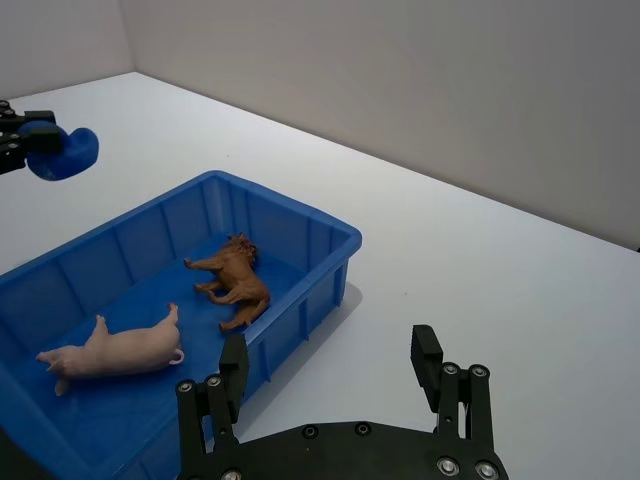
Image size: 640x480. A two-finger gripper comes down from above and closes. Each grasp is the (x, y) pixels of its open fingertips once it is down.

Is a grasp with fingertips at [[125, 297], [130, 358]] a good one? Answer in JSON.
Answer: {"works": false, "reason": "finger_hits_object"}

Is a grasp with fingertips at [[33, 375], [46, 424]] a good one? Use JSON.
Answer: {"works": false, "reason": "slips"}

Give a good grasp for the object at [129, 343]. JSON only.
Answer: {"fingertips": [[117, 324], [121, 395]]}

